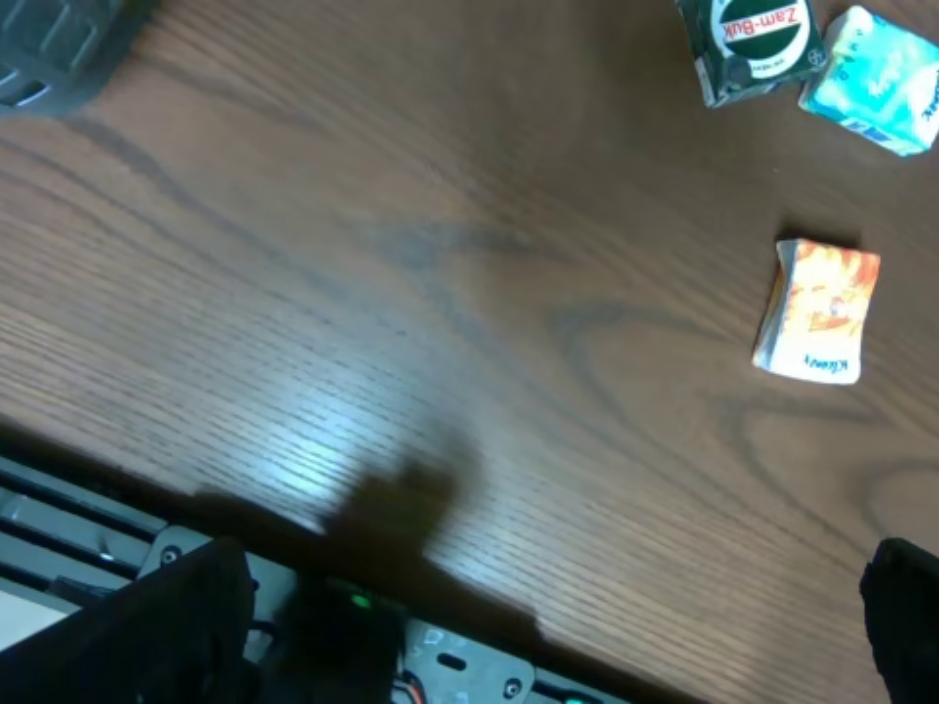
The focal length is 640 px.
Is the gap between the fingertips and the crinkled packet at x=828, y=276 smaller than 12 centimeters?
no
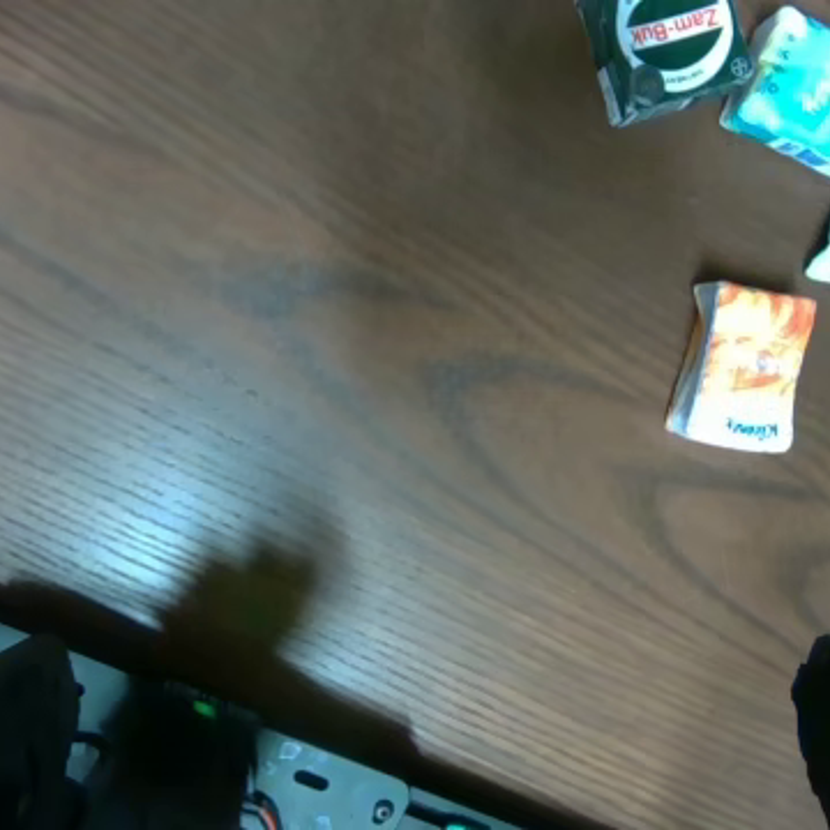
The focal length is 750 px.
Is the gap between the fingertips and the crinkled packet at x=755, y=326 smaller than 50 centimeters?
yes
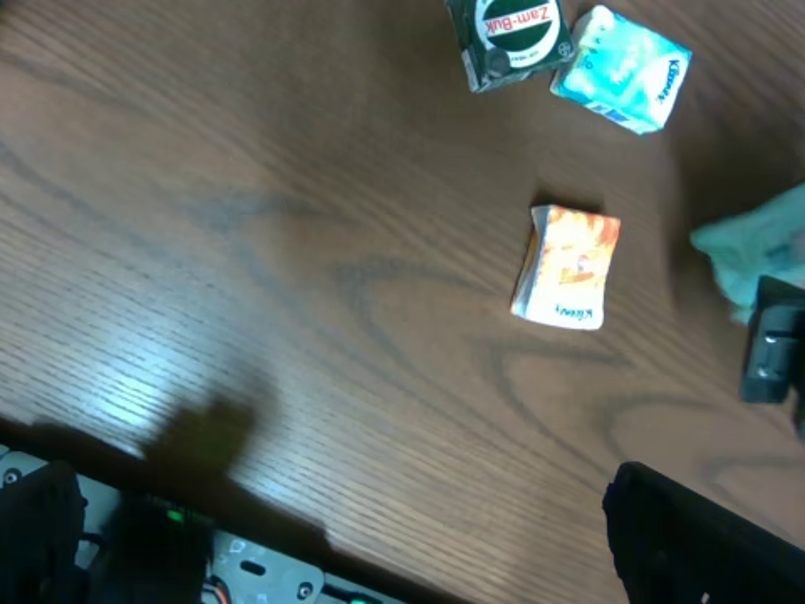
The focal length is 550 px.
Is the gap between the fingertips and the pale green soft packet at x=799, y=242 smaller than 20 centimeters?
no
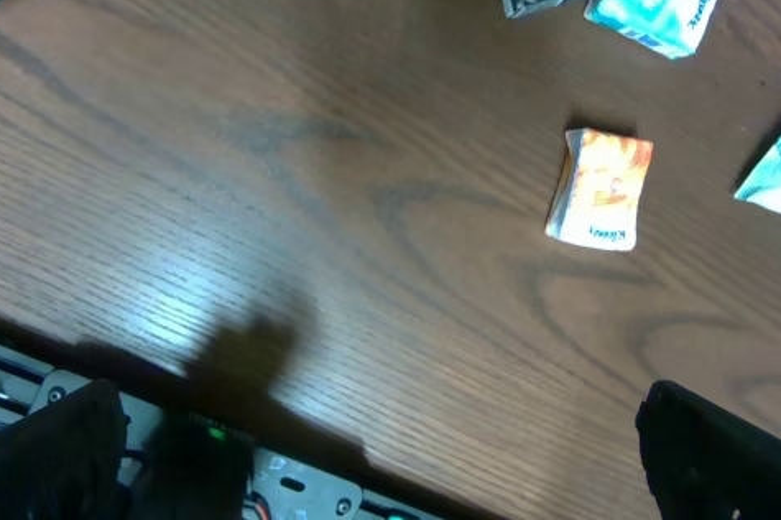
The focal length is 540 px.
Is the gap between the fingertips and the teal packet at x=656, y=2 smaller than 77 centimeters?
yes
